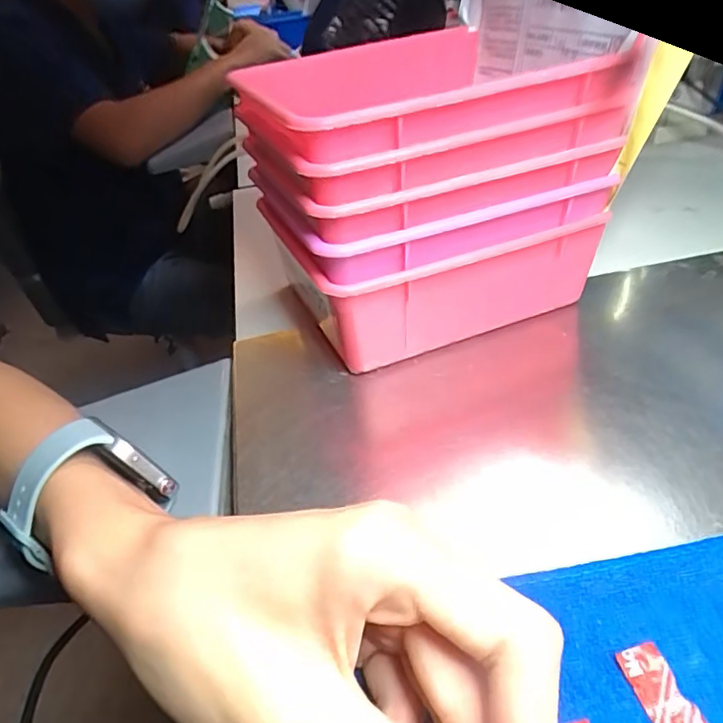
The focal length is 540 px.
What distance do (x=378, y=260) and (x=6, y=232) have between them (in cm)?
109.6

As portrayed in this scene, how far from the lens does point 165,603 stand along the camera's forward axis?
148mm

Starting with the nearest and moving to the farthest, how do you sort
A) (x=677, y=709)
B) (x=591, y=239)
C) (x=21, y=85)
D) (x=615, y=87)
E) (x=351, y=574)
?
(x=351, y=574) → (x=677, y=709) → (x=615, y=87) → (x=591, y=239) → (x=21, y=85)

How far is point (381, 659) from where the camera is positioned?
0.173m

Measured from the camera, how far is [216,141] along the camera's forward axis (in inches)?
31.25

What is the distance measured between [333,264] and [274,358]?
0.086 metres

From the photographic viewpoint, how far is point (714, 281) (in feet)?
1.148

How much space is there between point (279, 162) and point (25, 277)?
106.3 centimetres

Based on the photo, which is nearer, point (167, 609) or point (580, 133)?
point (167, 609)

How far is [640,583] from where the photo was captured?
195 mm

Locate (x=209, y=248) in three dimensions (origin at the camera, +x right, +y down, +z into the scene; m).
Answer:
(-0.310, -0.231, 1.105)

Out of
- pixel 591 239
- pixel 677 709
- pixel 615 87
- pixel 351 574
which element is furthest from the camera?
pixel 591 239

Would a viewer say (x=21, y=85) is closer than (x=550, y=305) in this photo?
No

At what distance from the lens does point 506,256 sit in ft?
0.928

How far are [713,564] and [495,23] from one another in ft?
0.979

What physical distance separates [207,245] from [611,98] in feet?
3.148

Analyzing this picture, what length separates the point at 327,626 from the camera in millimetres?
142

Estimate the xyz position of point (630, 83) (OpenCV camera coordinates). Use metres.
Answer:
(0.126, -0.131, 0.254)

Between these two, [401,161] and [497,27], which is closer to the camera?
[401,161]

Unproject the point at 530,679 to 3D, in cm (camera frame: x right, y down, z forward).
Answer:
(3.8, 7.2, 12.2)

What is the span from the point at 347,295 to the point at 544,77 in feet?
0.414

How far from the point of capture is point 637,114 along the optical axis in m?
0.264

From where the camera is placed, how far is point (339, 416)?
0.289 meters
